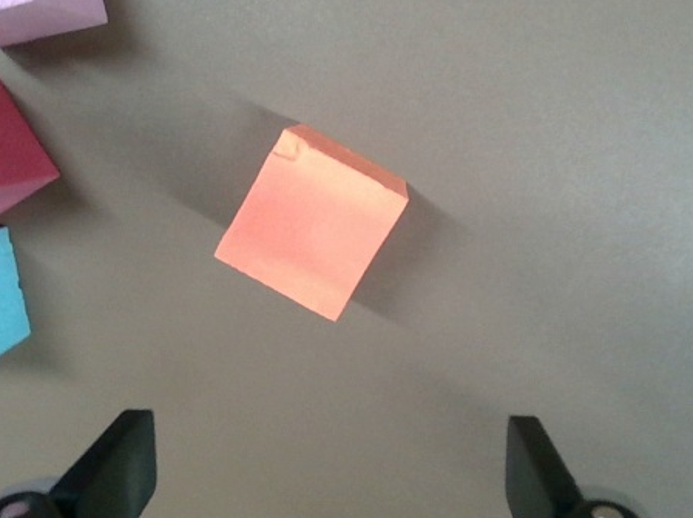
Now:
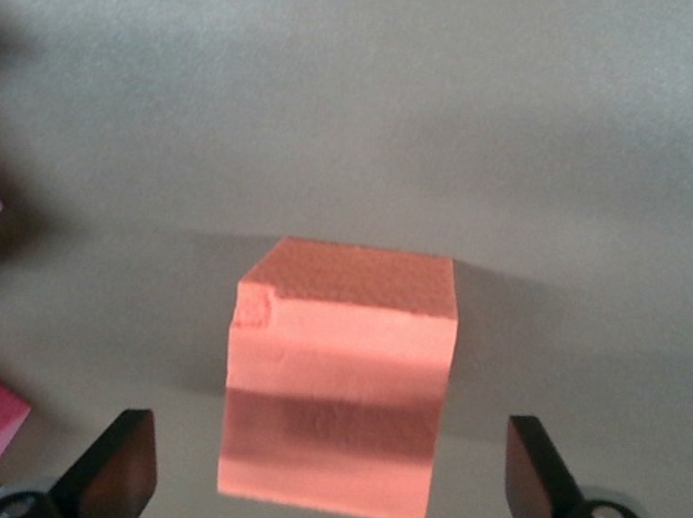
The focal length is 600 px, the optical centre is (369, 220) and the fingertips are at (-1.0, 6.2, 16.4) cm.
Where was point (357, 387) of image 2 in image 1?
[332, 218]
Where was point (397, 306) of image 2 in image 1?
[376, 178]
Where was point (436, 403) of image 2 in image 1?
[373, 248]
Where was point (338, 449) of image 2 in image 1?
[303, 255]
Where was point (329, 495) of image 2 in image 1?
[285, 282]
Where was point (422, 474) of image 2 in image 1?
[343, 296]
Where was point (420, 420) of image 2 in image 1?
[360, 256]
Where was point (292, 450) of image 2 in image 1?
[275, 244]
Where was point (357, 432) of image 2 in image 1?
[319, 248]
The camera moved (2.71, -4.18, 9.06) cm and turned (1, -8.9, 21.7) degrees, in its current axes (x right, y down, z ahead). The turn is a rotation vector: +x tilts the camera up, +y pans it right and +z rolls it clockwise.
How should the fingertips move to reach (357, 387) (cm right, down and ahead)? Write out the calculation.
Same point in image 1: (332, 218)
Lens distortion: small
Corrected for the turn = (332, 218) rotated by (-1, 8.9, -21.7) degrees = (427, 225)
Shift in y = 225 - 387 = -162 px
Pixels from centre = 225 - 220 = 5 px
Depth = (focal length · move down - pixels from centre · move ahead) / shift = (600 · (-4.18) - 5 · 9.06) / (-162) = (-2508 - 45.3) / (-162) = -2553.3 / (-162) = 15.8 cm
Right of the camera = (x - centre x) · depth / focal length = (357 - 369) · 15.8 / 600 = -0.3 cm
Down from the camera = (y - centre y) · depth / focal length = (387 - 220) · 15.8 / 600 = 4.4 cm
Offset = (right, down, depth) - fingertips = (-0.3, 4.4, 15.8) - (-1.0, 6.2, 16.4) = (0.7, -1.8, -0.6) cm
If I closed now, would that point be between the fingertips? no
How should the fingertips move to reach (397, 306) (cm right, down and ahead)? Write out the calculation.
Same point in image 1: (376, 178)
Lens distortion: small
Corrected for the turn = (376, 178) rotated by (-1, 8.9, -21.7) degrees = (453, 171)
Shift in y = 171 - 306 = -135 px
Pixels from centre = 171 - 220 = -49 px
Depth = (focal length · move down - pixels from centre · move ahead) / shift = (600 · (-4.18) - (-49) · 9.06) / (-135) = (-2508 - (-443.94)) / (-135) = -2064.06 / (-135) = 15.3 cm
Right of the camera = (x - centre x) · depth / focal length = (397 - 369) · 15.3 / 600 = 0.7 cm
Down from the camera = (y - centre y) · depth / focal length = (306 - 220) · 15.3 / 600 = 2.2 cm
Offset = (right, down, depth) - fingertips = (0.7, 2.2, 15.3) - (-1.0, 6.2, 16.4) = (1.7, -4.0, -1.1) cm
If I closed now, would that point be between the fingertips? no
